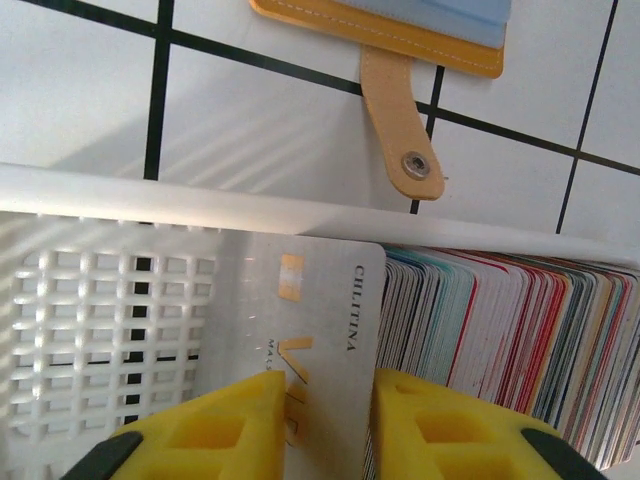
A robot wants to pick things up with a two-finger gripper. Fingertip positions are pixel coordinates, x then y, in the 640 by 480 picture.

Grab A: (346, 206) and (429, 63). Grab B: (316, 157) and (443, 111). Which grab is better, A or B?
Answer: B

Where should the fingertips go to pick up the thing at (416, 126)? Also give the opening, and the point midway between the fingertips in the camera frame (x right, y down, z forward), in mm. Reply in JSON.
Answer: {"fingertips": [[332, 121], [433, 141]], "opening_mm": 44, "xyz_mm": [23, -39, 139]}

